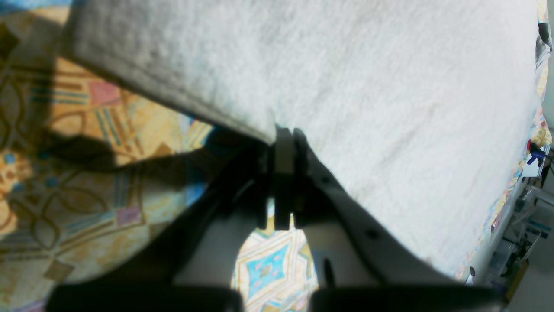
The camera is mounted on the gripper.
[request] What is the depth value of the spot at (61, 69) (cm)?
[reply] approx. 6.3 centimeters
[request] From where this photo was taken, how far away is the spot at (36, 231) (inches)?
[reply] approx. 2.8 inches
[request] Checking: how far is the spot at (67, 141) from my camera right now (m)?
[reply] approx. 0.069 meters
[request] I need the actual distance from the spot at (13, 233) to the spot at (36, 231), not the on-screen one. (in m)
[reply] approx. 0.005 meters
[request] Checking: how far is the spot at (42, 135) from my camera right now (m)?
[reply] approx. 0.065 meters
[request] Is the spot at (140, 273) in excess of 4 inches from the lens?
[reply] no
